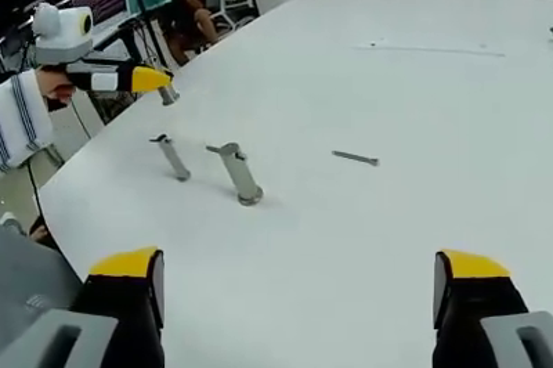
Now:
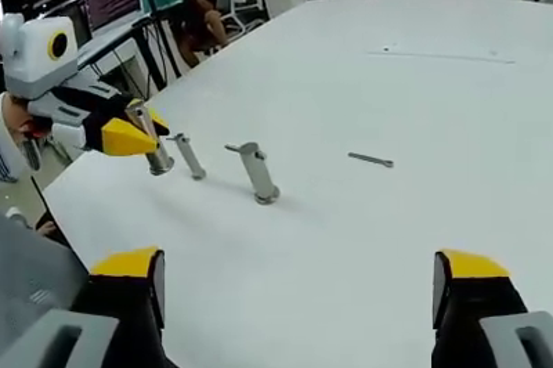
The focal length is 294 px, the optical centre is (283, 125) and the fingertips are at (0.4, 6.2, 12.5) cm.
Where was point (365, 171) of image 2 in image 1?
[351, 169]
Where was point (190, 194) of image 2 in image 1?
[175, 196]
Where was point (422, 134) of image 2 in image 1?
[409, 130]
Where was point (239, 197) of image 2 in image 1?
[223, 198]
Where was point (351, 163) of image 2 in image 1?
[336, 161]
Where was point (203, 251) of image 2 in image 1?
[192, 252]
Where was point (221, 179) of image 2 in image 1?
[205, 180]
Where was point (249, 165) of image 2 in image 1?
[230, 166]
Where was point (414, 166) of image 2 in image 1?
[400, 163]
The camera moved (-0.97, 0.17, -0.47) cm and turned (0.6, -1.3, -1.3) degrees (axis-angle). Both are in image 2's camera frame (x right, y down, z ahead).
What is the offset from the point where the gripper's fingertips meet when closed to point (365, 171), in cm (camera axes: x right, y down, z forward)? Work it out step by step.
Same point in image 1: (351, 169)
Lens distortion: small
With the camera's turn undone = (351, 169) rotated by (-0.6, 1.3, 1.3) degrees = (357, 174)
Disparity in x = 357 - 365 = -8 px, too small to triangulate
Depth ≈ 29.3 cm
Right of the camera ≈ 8.5 cm
Down from the camera ≈ 4.7 cm
Offset = (right, down, depth) - fingertips = (8.5, 4.7, 29.3) - (0.4, 6.2, 12.5) = (8.1, -1.5, 16.8) cm
Between the fingers? no
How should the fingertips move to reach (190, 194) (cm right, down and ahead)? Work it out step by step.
Same point in image 1: (175, 196)
Lens distortion: small
With the camera's turn undone = (175, 196) rotated by (-0.6, 1.3, 1.3) degrees = (181, 196)
Disparity in x = 181 - 190 = -9 px, too small to triangulate
Depth ≈ 33.0 cm
Right of the camera ≈ -11.1 cm
Down from the camera ≈ 8.1 cm
Offset = (right, down, depth) - fingertips = (-11.1, 8.1, 33.0) - (0.4, 6.2, 12.5) = (-11.5, 1.9, 20.5) cm
Between the fingers? no
